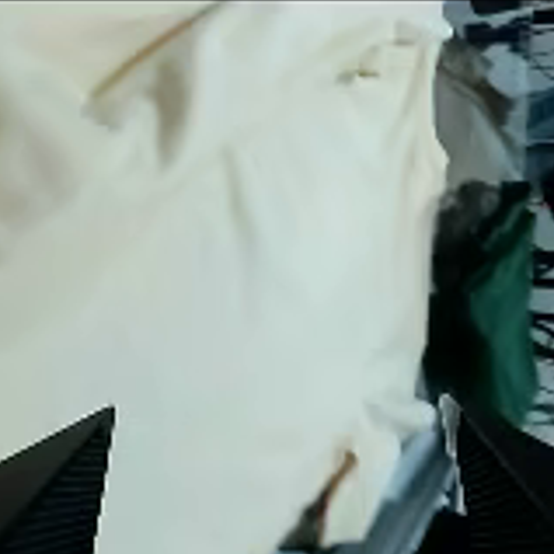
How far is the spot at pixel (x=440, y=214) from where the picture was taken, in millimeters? Approximately 845 mm.
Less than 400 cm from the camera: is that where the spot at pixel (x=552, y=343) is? Yes.
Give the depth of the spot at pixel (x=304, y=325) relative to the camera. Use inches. Approximately 21.4 in.
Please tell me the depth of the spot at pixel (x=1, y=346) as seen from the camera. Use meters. Approximately 0.297 m.
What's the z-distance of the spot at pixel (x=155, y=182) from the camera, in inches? Approximately 14.7 in.
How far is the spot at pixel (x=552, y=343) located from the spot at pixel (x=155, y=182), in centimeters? Approximately 263.8 cm.
